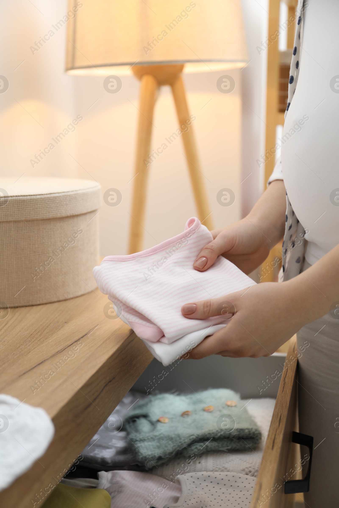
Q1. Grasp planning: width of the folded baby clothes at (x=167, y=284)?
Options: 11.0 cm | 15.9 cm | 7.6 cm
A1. 15.9 cm

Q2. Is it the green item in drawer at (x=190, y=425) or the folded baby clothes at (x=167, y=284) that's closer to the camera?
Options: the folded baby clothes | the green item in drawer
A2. the folded baby clothes

